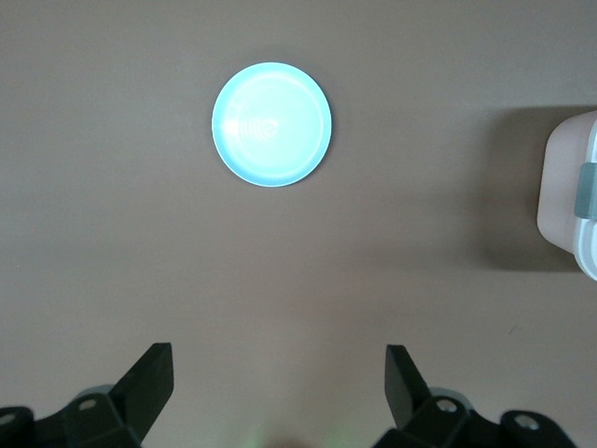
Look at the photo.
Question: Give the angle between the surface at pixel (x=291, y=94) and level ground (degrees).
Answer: 3

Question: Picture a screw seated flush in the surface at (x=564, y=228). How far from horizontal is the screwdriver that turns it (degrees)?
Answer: 10

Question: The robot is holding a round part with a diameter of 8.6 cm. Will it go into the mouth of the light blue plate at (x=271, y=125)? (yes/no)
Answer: Yes

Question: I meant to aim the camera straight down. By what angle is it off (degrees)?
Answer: 12

